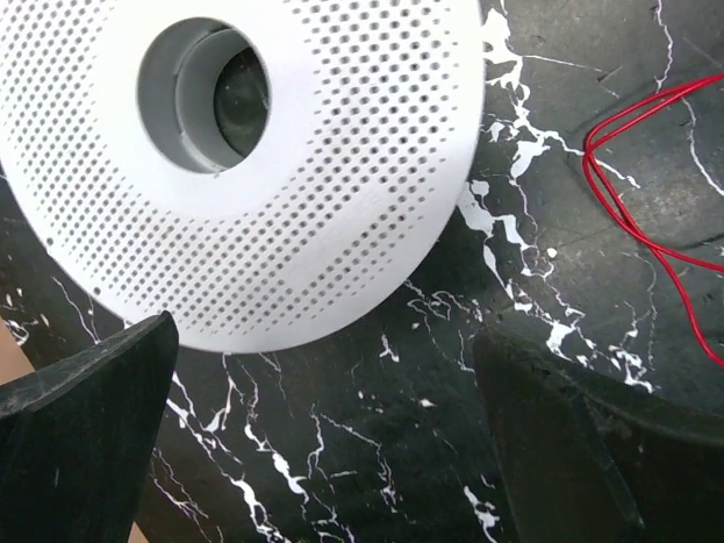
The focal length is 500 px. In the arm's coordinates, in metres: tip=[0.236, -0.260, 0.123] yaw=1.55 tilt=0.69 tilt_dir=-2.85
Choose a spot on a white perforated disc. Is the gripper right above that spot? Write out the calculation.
White perforated disc: at (264, 243)
Going straight down, the gripper lands at: (348, 294)
Gap right in the picture ≈ -0.032 m
Gap up in the picture ≈ 0.017 m
Picture right, in the arm's axes = (cos(yaw), sin(yaw)) = (cos(1.55), sin(1.55)) = (0.021, 1.000)
Picture up, in the arm's axes = (-sin(yaw), cos(yaw)) = (-1.000, 0.021)
Move = gap right * picture right + gap up * picture up = -0.032 * (0.021, 1.000) + 0.017 * (-1.000, 0.021) = (-0.018, -0.032) m
New position = tip + move = (0.236, -0.260) + (-0.018, -0.032) = (0.218, -0.292) m
Length of the move = sqrt((-0.018)^2 + (-0.032)^2) = 0.037 m
Lined up (within 0.02 m)? 0.037 >= 0.02, so no
